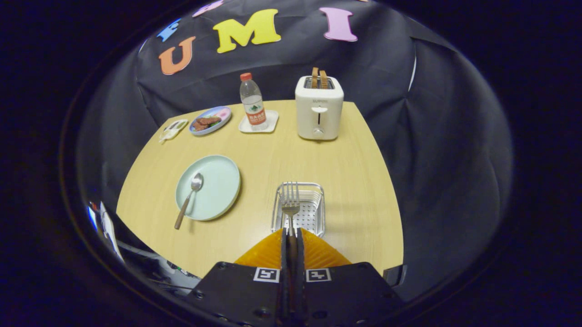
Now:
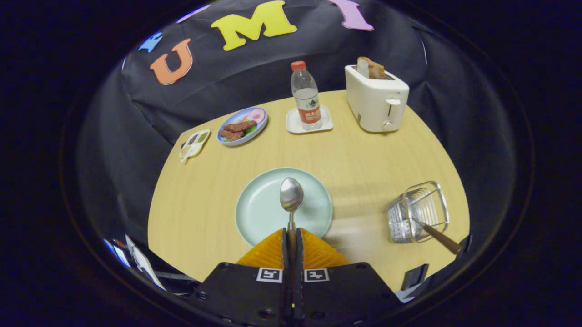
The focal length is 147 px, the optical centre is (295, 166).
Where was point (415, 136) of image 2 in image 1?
[355, 147]
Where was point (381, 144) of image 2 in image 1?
[310, 150]
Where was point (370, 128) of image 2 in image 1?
[302, 134]
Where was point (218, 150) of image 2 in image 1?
[187, 137]
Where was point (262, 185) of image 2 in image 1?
[201, 168]
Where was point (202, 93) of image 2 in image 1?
[192, 87]
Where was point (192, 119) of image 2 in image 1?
[179, 108]
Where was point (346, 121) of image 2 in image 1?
[289, 127]
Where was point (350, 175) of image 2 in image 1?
[266, 171]
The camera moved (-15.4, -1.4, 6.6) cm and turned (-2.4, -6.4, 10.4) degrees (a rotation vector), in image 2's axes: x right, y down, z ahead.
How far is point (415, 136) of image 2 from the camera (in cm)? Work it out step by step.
Same point in image 1: (355, 147)
Lens distortion: too large to triangulate
Depth by eye ≈ 32.2 cm
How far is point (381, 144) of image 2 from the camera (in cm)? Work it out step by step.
Same point in image 1: (310, 150)
Lens distortion: too large to triangulate
Depth by eye ≈ 34.2 cm
